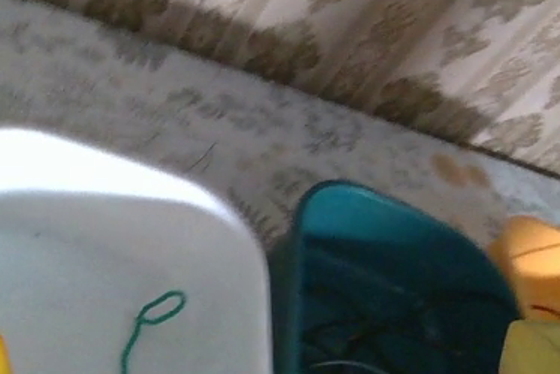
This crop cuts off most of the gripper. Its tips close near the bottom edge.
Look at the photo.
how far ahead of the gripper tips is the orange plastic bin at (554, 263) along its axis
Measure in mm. Roughly 306 millimetres
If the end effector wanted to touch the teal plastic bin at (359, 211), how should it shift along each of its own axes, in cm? 7 centimetres right; 13 centimetres down; 24 centimetres forward
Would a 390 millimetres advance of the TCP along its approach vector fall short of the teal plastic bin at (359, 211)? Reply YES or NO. NO
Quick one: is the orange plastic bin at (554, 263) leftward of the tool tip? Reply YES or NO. NO
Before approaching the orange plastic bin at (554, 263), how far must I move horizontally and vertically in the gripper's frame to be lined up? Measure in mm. 244 millimetres right; 216 millimetres down
